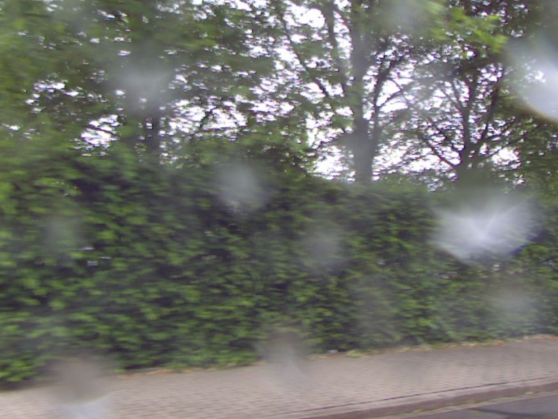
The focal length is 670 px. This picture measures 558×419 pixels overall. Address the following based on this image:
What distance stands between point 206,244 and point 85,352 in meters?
1.89

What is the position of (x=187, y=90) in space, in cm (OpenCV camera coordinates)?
(-134, -166, 970)

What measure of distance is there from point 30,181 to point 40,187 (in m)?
0.15

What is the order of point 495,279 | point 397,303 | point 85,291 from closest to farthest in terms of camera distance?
point 85,291 → point 397,303 → point 495,279

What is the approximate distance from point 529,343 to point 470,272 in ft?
4.20

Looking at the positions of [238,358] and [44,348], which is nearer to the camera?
[44,348]

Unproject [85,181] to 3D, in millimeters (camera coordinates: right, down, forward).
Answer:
(-2114, -302, 7152)

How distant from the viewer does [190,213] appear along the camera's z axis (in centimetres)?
779

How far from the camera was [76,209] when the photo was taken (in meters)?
6.95

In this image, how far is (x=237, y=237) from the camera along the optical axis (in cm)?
816

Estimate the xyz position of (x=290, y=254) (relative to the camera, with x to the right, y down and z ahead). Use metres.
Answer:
(0.13, 0.55, 8.70)

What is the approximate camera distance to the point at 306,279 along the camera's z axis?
29.0 feet

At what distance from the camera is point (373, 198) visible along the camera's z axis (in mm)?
9620

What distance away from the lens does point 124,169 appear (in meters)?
7.07

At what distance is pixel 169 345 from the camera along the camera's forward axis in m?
7.62

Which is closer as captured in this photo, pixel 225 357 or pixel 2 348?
pixel 2 348

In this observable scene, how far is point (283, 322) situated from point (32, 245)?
3.35 metres

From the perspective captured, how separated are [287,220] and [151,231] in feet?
6.01

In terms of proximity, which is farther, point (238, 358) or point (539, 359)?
point (539, 359)

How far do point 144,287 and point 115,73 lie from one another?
241 centimetres

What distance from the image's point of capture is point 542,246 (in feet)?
38.7

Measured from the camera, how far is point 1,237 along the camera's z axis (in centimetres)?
645

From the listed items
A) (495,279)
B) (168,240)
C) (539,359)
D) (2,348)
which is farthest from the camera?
(495,279)
